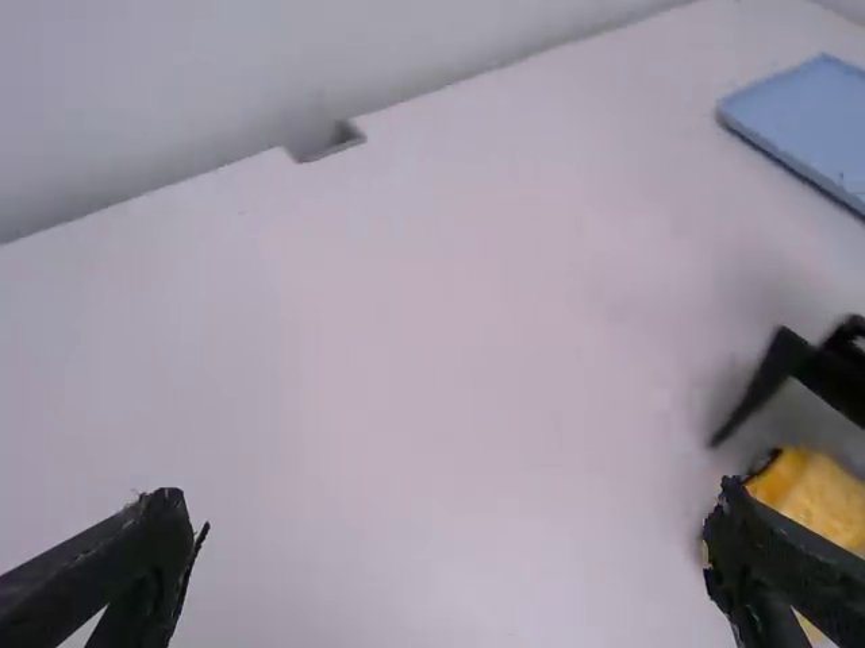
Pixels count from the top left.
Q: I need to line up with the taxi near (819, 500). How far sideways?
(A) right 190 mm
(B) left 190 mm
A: (A)
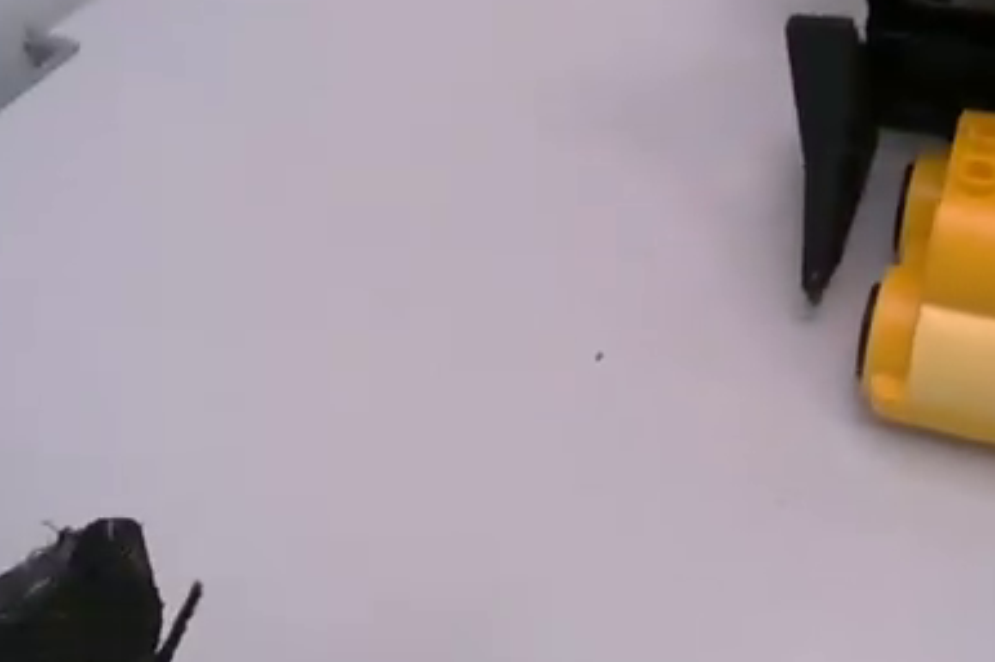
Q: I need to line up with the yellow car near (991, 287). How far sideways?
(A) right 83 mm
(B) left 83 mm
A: (A)
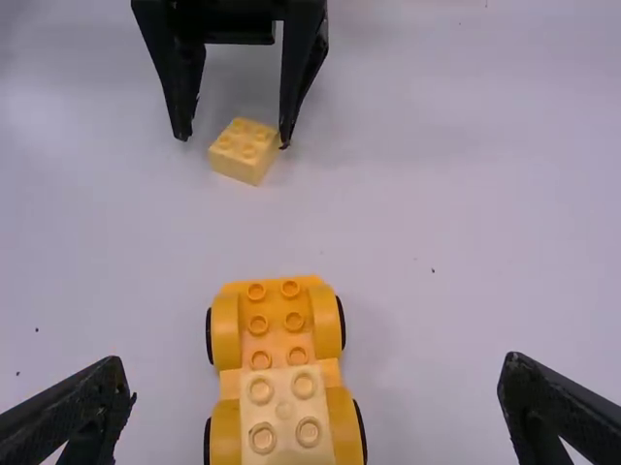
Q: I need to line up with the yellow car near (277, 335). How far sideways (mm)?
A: left 16 mm
